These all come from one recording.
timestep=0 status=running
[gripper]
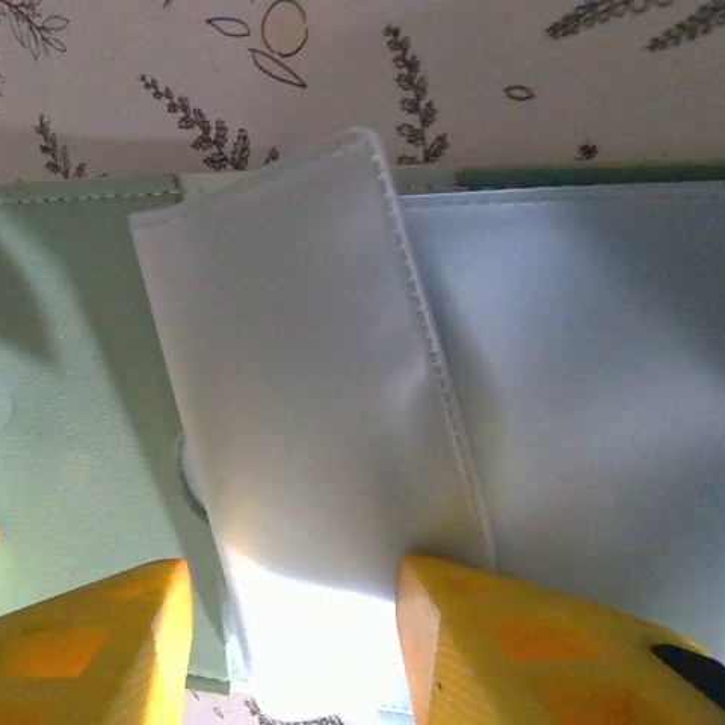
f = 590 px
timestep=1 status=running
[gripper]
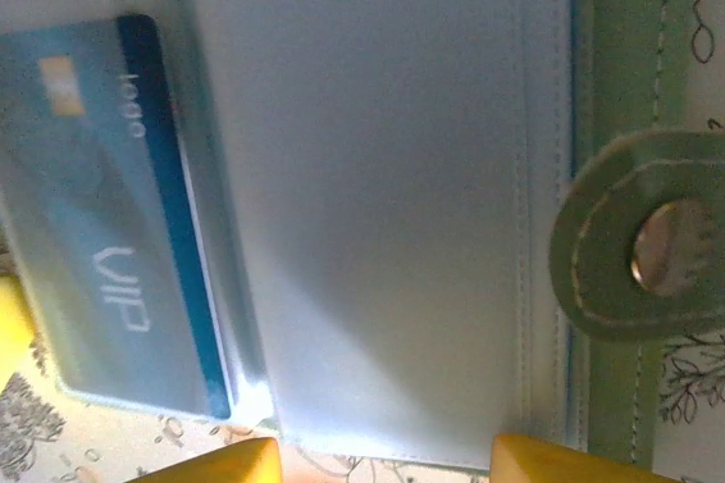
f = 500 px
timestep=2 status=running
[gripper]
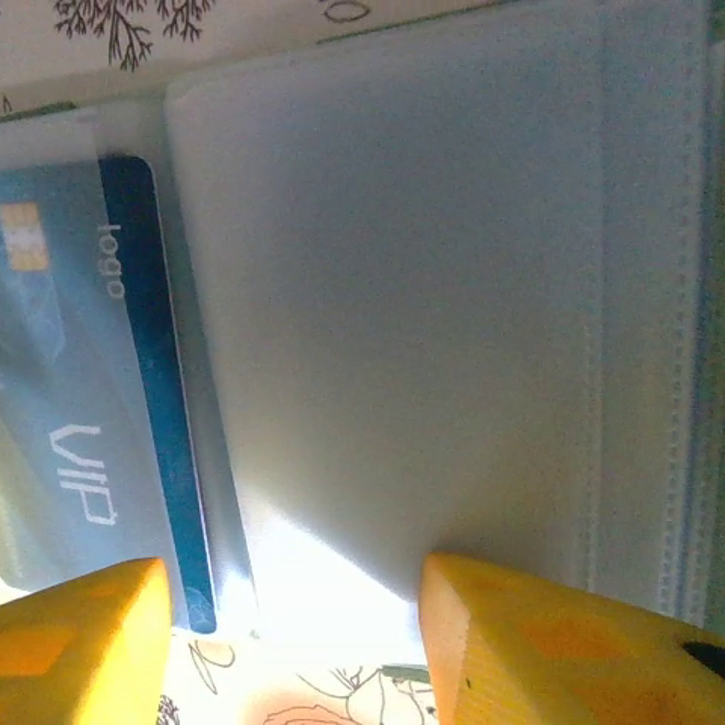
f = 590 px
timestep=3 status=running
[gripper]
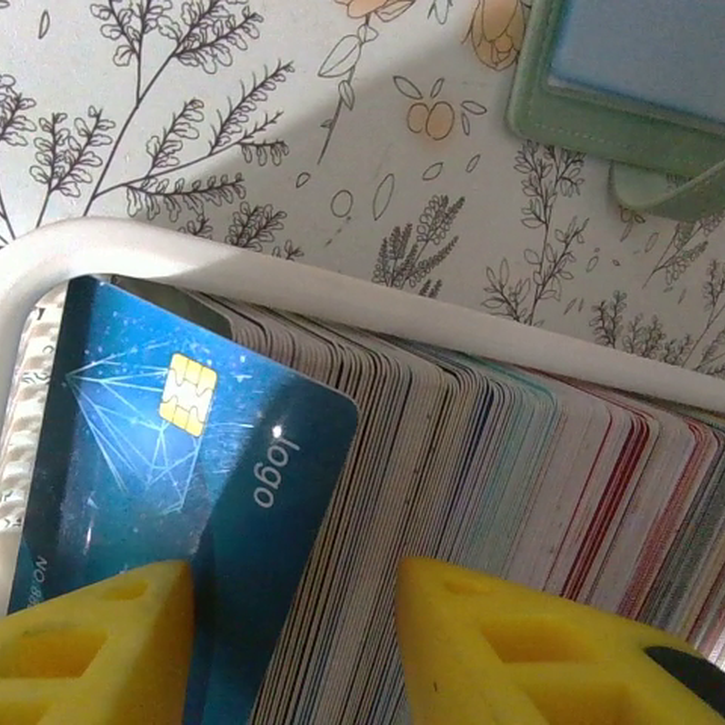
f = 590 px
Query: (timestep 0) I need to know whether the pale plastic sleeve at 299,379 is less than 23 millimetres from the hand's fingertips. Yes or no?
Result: no
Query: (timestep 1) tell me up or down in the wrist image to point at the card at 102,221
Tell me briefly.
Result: Move the hand up.
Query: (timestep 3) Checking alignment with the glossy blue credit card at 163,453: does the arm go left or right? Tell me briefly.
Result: The glossy blue credit card at 163,453? left.
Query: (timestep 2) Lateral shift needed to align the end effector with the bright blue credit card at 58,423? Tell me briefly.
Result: Around 43 millimetres left.
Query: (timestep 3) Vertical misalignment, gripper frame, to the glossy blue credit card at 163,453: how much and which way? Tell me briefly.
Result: Just 23 millimetres up.
